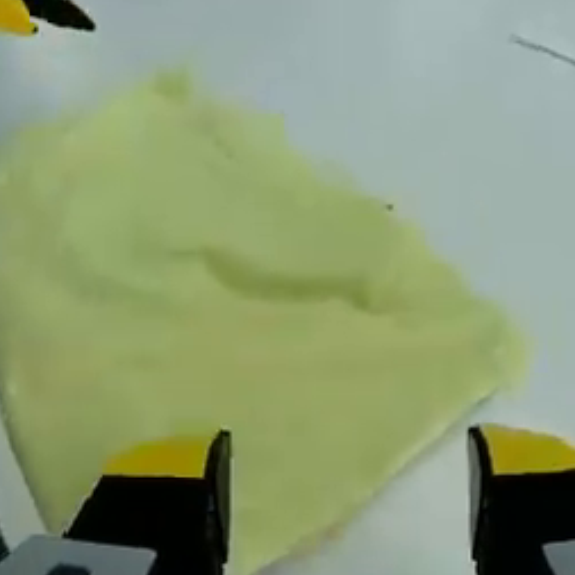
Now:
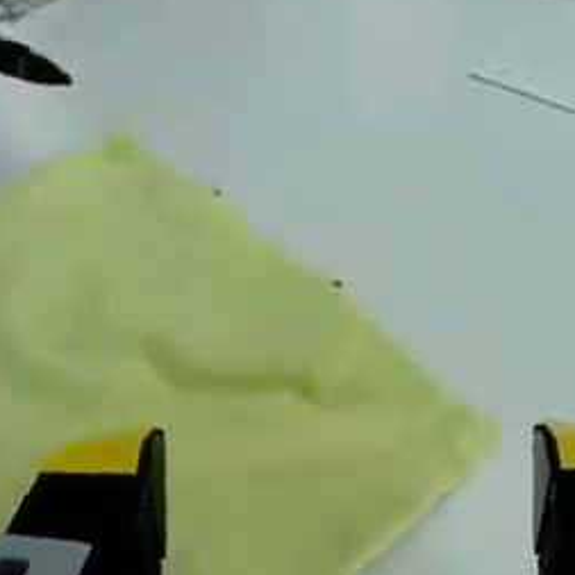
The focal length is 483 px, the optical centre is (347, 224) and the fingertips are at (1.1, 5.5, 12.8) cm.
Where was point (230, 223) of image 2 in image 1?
[284, 152]
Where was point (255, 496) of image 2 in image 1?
[310, 391]
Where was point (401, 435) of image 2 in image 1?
[446, 342]
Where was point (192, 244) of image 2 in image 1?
[248, 169]
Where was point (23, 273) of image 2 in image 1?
[80, 194]
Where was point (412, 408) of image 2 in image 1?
[458, 317]
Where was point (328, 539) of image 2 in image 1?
[378, 432]
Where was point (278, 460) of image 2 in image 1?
[332, 358]
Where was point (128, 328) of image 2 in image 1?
[185, 243]
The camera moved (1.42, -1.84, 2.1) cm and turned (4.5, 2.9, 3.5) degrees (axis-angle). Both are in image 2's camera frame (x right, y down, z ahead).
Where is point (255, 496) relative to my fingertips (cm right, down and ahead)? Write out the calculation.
Same point in image 1: (310, 391)
Lens distortion: too large to triangulate
Depth by eye: about 15.4 cm
Right of the camera: about -3.3 cm
Down from the camera: about 9.9 cm
Offset = (right, down, depth) - fingertips = (-3.3, 9.9, 15.4) - (1.1, 5.5, 12.8) = (-4.4, 4.4, 2.6) cm
Between the fingers? no
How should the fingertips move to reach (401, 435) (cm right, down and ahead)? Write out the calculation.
Same point in image 1: (446, 342)
Lens distortion: too large to triangulate
Depth by eye: about 17.4 cm
Right of the camera: about 2.1 cm
Down from the camera: about 8.2 cm
Offset = (right, down, depth) - fingertips = (2.1, 8.2, 17.4) - (1.1, 5.5, 12.8) = (1.0, 2.7, 4.6) cm
Between the fingers? no
